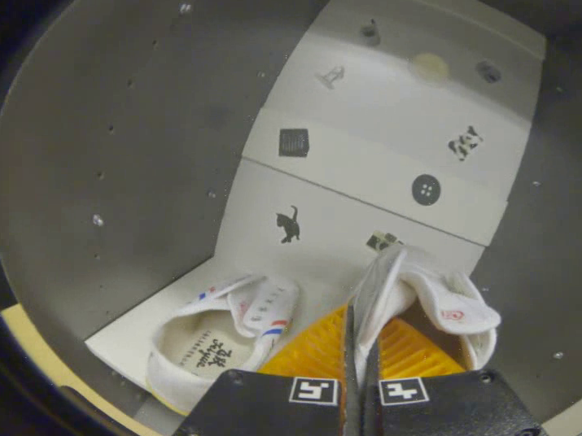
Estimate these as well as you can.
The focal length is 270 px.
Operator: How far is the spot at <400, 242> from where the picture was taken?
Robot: Roughly 298 mm
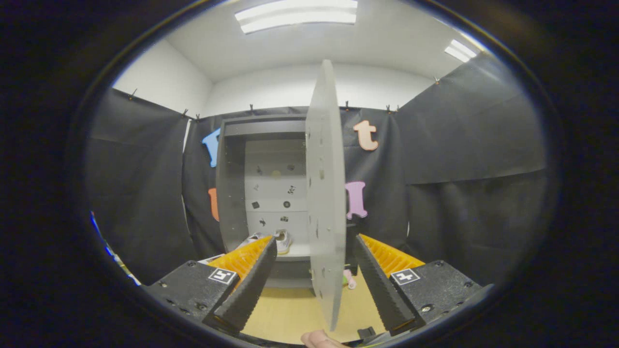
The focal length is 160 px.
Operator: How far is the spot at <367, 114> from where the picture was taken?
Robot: Roughly 1178 mm
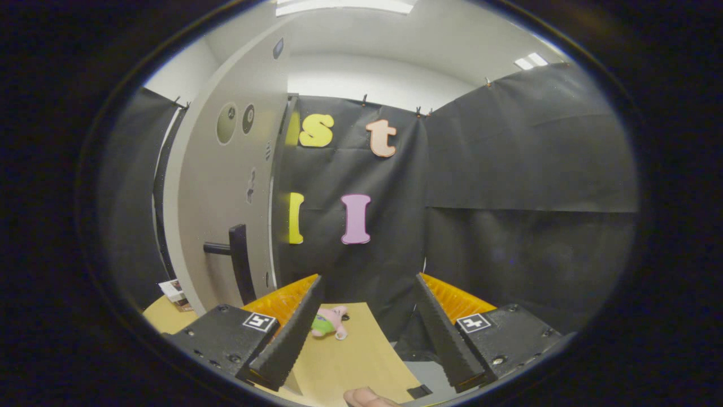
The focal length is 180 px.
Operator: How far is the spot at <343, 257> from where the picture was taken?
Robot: Roughly 1027 mm
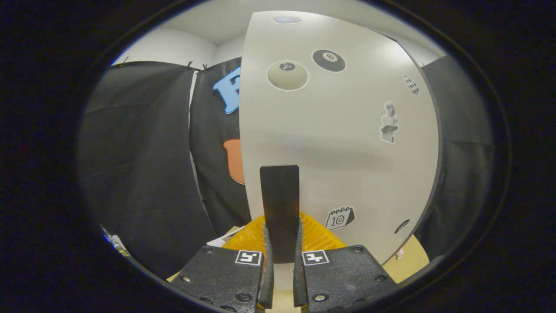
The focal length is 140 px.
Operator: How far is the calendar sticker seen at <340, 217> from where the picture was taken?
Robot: Roughly 159 mm
